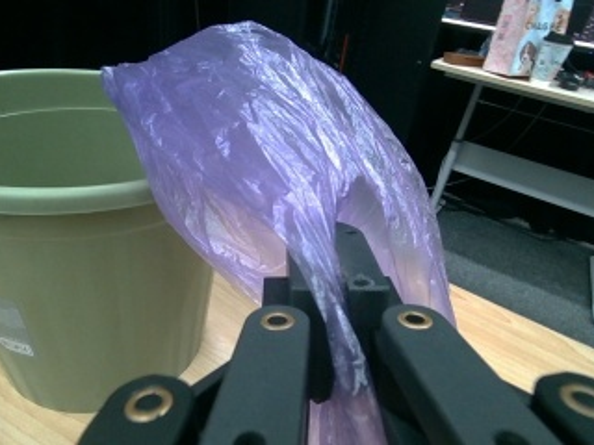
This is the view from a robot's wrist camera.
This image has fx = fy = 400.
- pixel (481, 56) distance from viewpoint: 1.44 m.
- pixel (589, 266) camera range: 1.80 m.
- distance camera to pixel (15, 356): 0.25 m.
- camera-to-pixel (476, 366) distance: 0.06 m.
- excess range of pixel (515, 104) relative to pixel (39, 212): 1.61 m.
